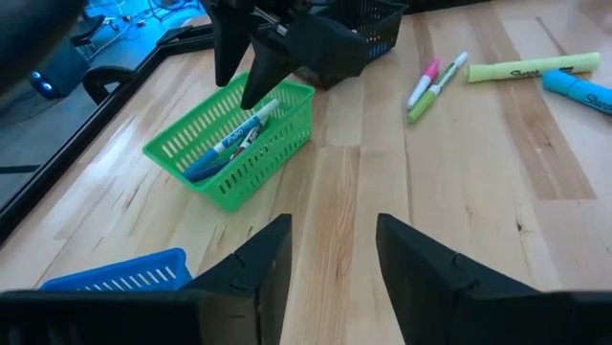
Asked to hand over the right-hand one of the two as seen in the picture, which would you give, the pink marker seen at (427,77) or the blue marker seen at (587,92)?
The blue marker
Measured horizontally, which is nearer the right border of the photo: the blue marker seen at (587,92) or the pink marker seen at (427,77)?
The blue marker
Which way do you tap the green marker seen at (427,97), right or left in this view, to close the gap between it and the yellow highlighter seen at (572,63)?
Right
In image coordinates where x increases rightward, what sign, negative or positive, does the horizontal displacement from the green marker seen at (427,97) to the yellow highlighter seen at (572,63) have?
Positive
